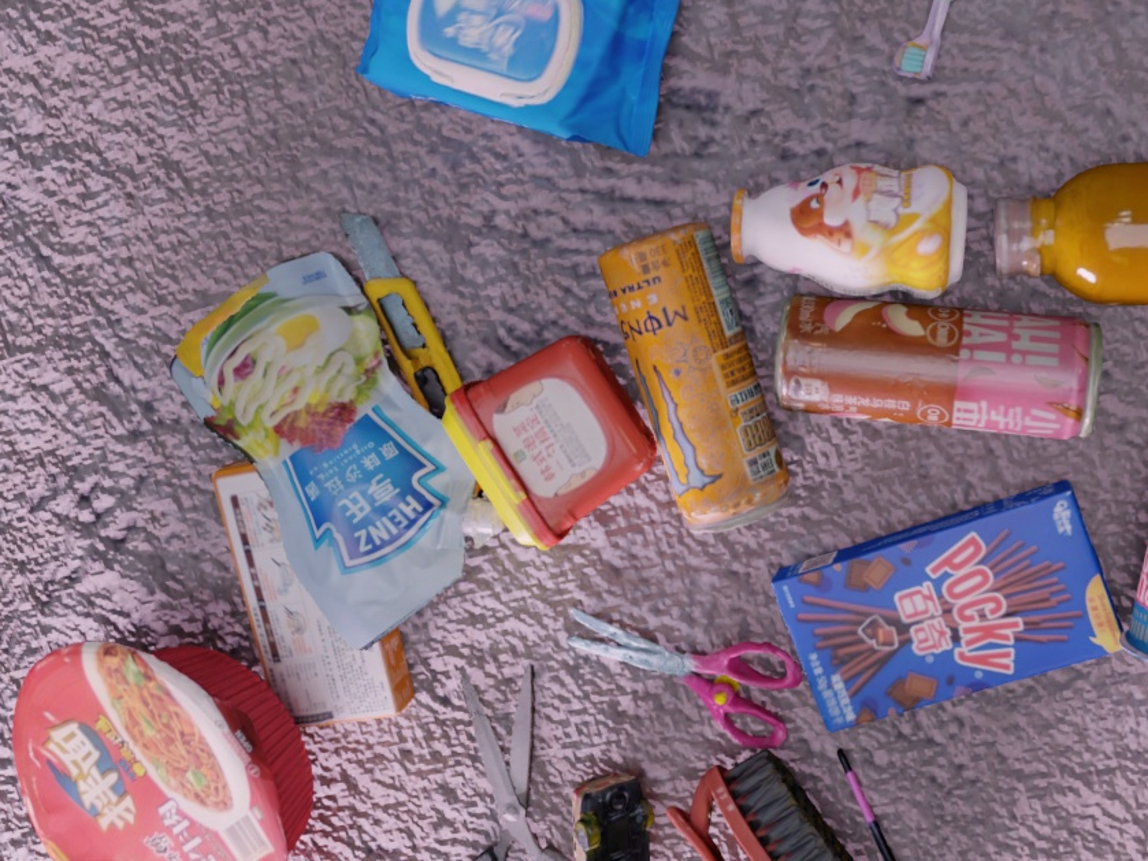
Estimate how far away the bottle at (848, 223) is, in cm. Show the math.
Opposite edges: (730, 226), (965, 232)
Physical size across the view ≈ 11.1 cm
Size in pixels = √((965 − 730)² + (232 − 226)²) = 235 px
Focal length ≈ 1260 px
Depth = focal length × physical size / size in pixels = 1260 × 11.1 / 235 = 59.5 cm
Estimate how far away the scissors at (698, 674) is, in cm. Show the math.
Opposite edges: (567, 639), (801, 682)
Physical size across the view ≈ 12.5 cm
Size in pixels = √((801 − 567)² + (682 − 639)²) = 238 px
Depth = focal length × physical size / size in pixels = 1260 × 12.5 / 238 = 66.2 cm
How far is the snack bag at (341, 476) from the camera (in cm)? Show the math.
Opposite edges: (235, 292), (429, 602)
Physical size across the view ≈ 18.9 cm
Size in pixels = √((429 − 235)² + (602 − 292)²) = 366 px
Depth = focal length × physical size / size in pixels = 1260 × 18.9 / 366 = 65.1 cm
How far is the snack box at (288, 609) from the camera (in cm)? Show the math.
Opposite edges: (251, 464), (320, 724)
Physical size across the view ≈ 14.9 cm
Size in pixels = √((320 − 251)² + (724 − 464)²) = 269 px
Depth = focal length × physical size / size in pixels = 1260 × 14.9 / 269 = 69.8 cm
